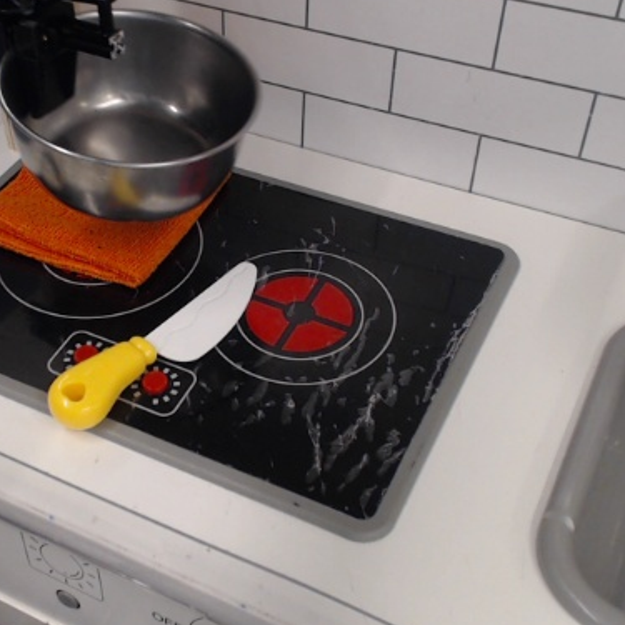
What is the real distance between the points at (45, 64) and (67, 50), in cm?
1.5
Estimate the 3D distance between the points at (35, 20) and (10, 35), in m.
0.026
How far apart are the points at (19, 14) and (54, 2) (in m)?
0.020
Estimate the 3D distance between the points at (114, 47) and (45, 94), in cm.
4.5
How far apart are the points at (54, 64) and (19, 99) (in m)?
0.027
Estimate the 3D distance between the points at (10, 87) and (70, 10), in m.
0.049
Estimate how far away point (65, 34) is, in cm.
45.9
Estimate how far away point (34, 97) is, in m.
0.484
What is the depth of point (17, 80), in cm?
48.9
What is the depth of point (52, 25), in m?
0.459
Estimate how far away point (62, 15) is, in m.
0.463
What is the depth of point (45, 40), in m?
0.459
